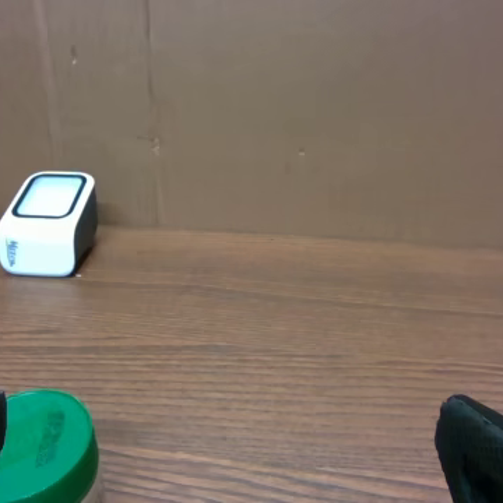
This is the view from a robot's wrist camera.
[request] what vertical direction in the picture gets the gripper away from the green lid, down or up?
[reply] up
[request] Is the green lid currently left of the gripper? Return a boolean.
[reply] true
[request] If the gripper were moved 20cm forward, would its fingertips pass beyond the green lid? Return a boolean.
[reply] true
